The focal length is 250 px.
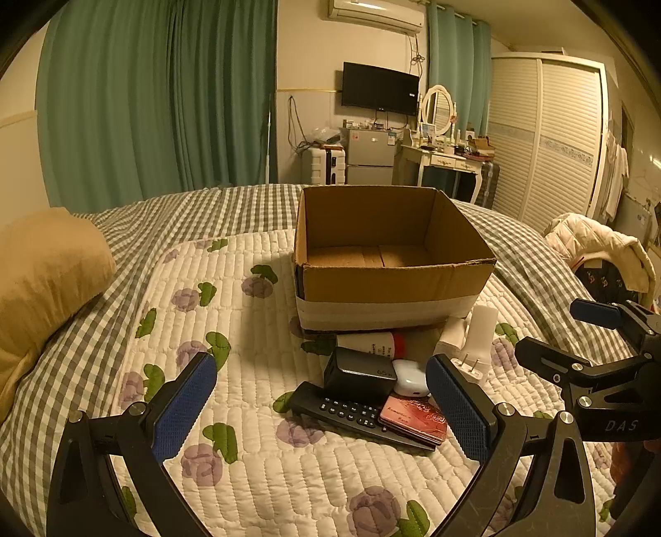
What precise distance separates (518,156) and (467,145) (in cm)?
56.5

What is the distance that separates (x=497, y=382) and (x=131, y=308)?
1.544ft

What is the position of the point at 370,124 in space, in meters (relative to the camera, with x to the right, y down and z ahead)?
(0.414, -1.326, 1.807)

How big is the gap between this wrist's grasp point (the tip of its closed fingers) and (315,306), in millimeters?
124

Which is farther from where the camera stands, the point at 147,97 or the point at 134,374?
the point at 147,97

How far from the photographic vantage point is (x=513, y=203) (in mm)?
1916

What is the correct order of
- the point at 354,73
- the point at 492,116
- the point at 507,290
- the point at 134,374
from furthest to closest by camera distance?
the point at 492,116
the point at 354,73
the point at 507,290
the point at 134,374

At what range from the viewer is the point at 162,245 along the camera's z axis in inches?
15.93

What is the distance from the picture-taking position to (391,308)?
0.258 meters

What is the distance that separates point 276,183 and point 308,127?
1.993 feet

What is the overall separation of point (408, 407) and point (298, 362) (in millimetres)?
132

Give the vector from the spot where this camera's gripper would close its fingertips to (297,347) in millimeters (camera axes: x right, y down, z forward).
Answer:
(-28, 41, 163)

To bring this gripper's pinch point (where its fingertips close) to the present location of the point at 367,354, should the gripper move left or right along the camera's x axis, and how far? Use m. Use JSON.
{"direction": "right", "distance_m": 0.050}

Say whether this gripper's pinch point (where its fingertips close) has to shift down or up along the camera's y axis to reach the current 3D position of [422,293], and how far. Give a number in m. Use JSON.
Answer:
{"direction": "up", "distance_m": 0.025}

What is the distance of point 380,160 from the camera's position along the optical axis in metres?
1.891

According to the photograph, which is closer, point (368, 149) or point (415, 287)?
point (415, 287)

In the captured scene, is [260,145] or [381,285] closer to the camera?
[381,285]

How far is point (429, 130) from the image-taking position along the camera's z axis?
195.7 cm

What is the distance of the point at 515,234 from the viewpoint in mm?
411

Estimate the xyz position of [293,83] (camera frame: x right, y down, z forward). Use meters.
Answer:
(-0.239, -1.743, 1.716)

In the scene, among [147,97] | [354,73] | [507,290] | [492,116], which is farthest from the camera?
[492,116]

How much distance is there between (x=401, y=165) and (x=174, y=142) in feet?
6.890

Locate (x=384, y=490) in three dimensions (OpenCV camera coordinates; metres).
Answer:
(0.053, 0.171, 0.154)

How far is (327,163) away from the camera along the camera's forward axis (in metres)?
1.787

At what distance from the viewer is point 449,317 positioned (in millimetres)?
279

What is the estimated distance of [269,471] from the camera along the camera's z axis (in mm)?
165

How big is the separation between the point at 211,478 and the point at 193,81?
8.539 feet
